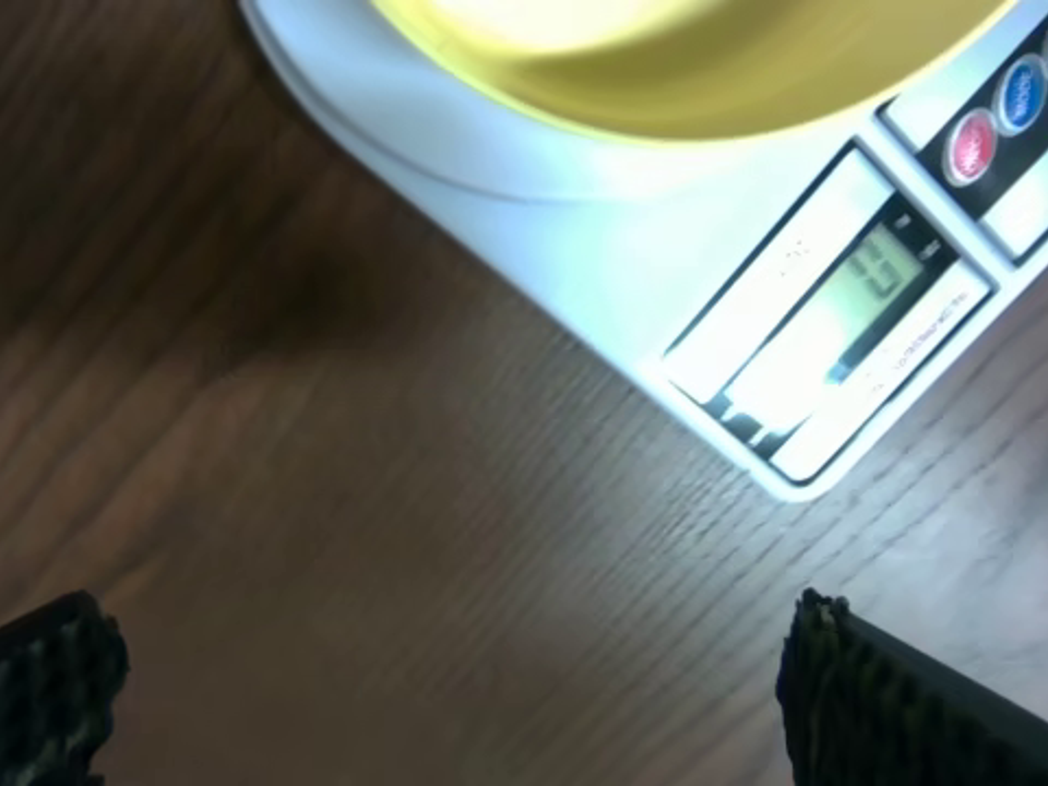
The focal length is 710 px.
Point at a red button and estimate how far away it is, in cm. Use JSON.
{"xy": [970, 149], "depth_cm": 16.1}
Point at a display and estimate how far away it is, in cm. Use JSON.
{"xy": [806, 361], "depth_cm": 17.3}
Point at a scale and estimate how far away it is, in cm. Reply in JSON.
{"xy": [782, 271], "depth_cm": 16.6}
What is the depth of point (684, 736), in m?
0.218
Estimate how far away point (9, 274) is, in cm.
18.9
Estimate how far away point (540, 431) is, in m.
0.197
